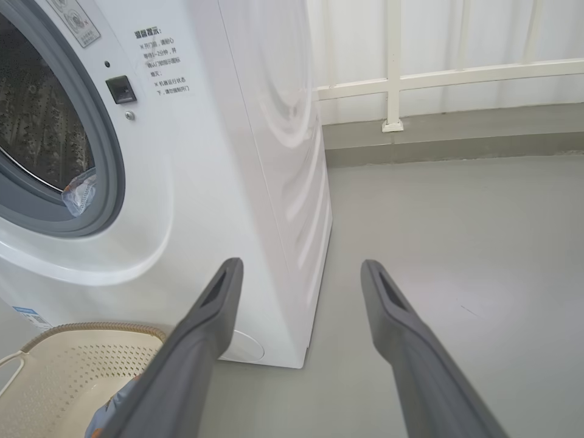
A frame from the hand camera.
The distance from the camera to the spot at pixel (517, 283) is 54.2 cm.
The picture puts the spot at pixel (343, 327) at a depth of 54.1 cm.
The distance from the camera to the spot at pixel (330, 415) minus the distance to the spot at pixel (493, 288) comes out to -11.6 cm.
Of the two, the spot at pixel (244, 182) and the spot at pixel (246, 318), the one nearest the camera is the spot at pixel (244, 182).
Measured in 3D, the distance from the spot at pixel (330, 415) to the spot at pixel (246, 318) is 19.1 cm.
